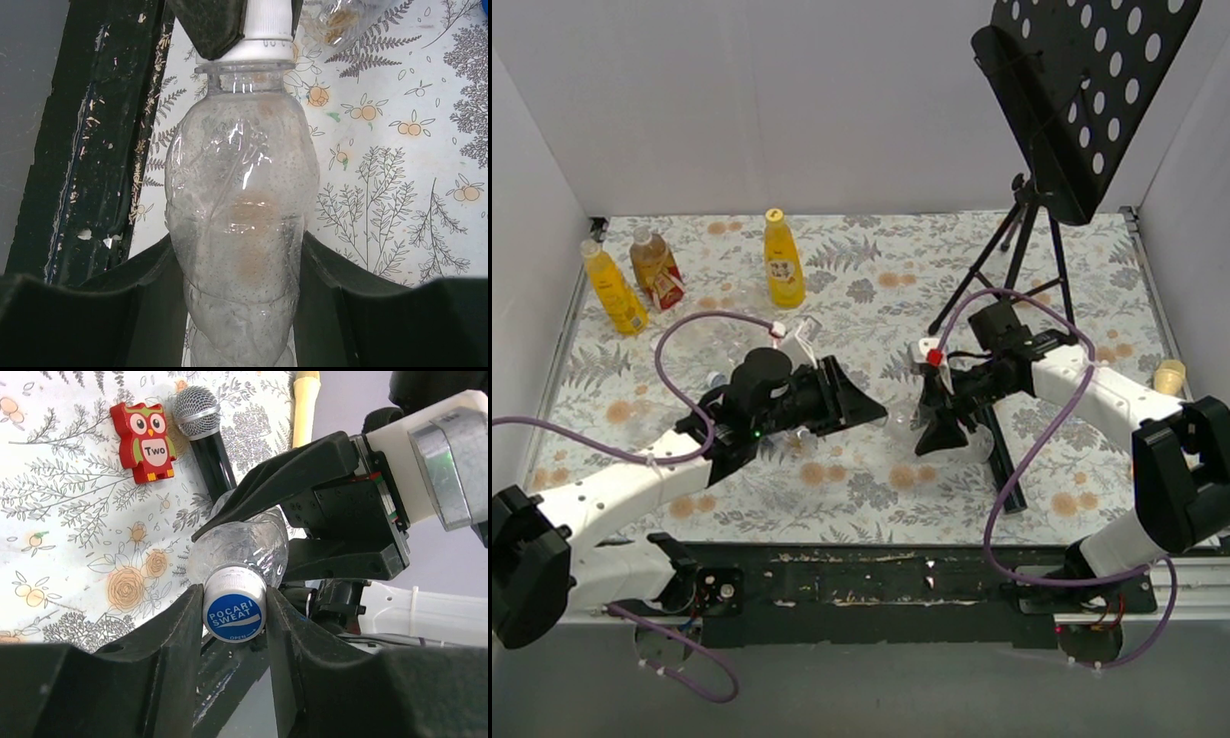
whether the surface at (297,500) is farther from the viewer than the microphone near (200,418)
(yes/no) No.
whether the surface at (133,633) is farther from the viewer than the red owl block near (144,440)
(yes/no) No.
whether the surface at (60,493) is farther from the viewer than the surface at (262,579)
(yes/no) Yes.
